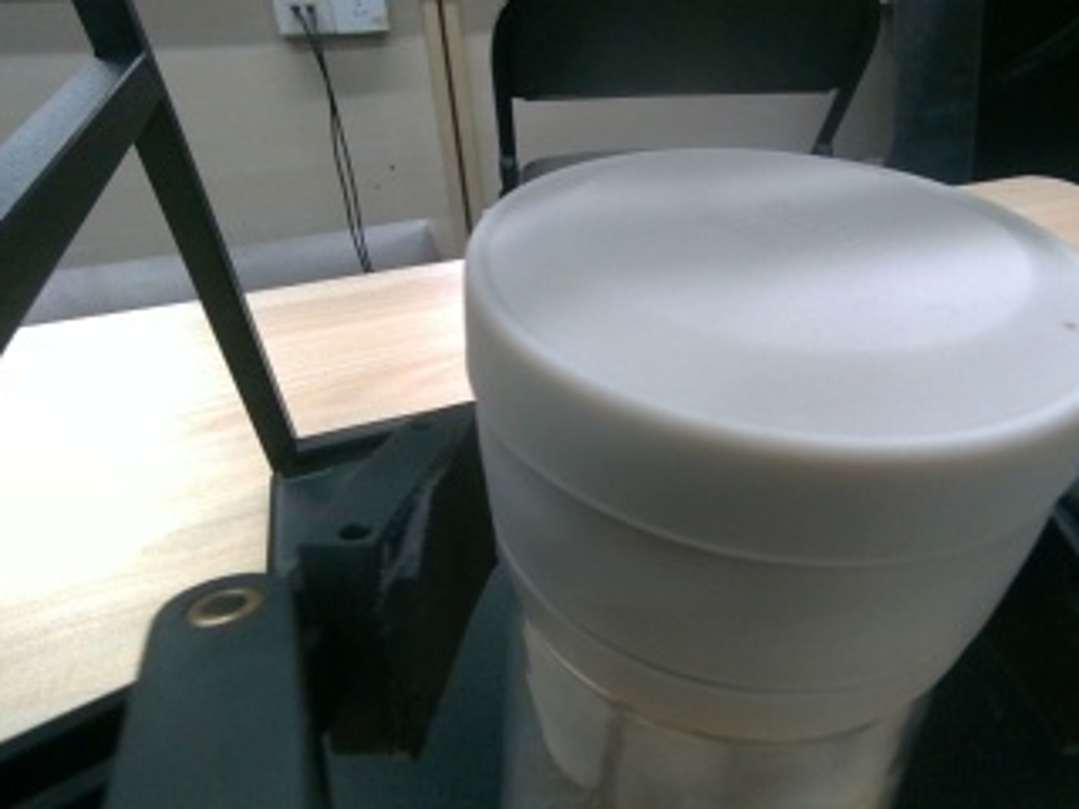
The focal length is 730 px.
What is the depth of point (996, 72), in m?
1.340
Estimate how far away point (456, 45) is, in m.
1.329
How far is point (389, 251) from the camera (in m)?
1.446
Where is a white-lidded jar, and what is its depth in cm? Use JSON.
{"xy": [787, 419], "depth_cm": 5.5}
